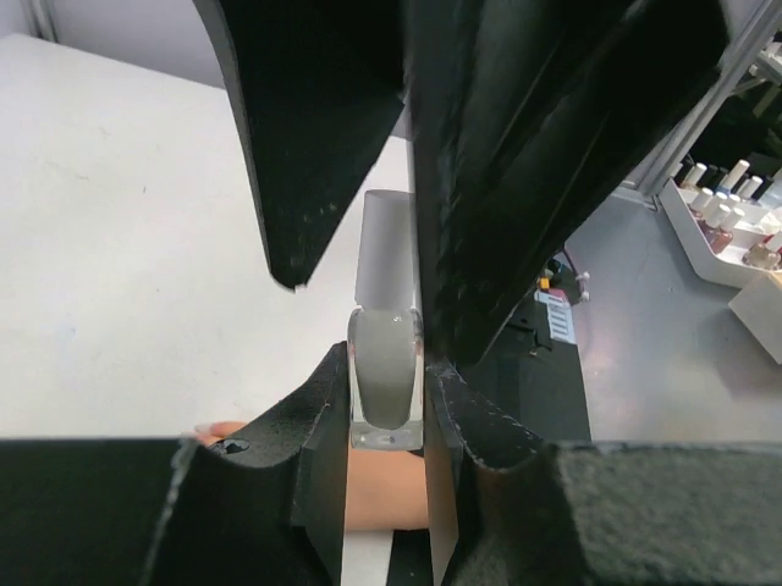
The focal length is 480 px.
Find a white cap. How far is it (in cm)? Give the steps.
Location: (384, 277)
Opposite edges: (384, 191), (384, 309)
Span in pixels = 309 − 191 = 118 px
True span ≈ 3.1 cm
Depth = focal length × true span / span in pixels = 480 × 3.1 / 118 = 12.6 cm
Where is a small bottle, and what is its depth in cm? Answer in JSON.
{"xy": [710, 226], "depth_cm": 68.1}
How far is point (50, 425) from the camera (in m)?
0.35
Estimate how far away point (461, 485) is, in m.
0.07
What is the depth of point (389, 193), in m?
0.13
